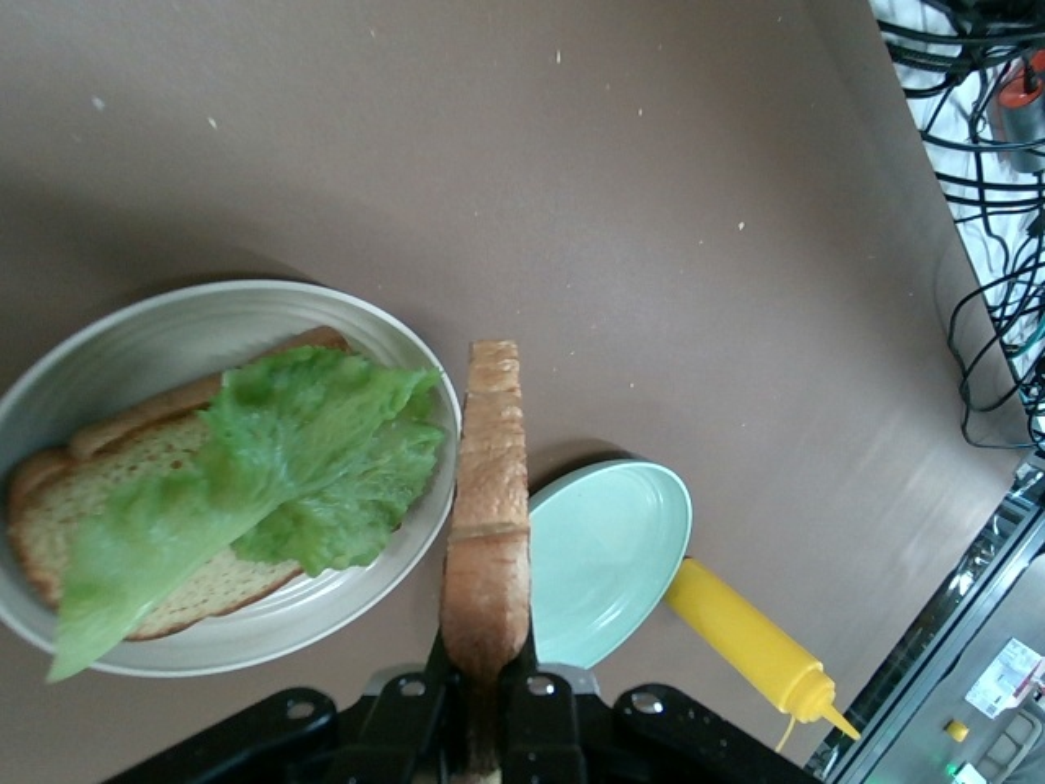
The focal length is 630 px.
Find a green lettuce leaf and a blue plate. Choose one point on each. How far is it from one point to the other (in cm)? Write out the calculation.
Green lettuce leaf: at (299, 420), depth ≈ 25.4 cm
Blue plate: at (611, 523), depth ≈ 48.2 cm
Offset in the image plane ≈ 17.8 cm
Depth offset = 48.2 - 25.4 = 22.8 cm
Distance = sqrt(offset in the image plane^2 + depth offset^2) = sqrt(17.8^2 + 22.8^2) = 28.9 cm
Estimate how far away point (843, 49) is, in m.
0.401
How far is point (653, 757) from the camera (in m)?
0.100
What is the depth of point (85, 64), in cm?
20.7
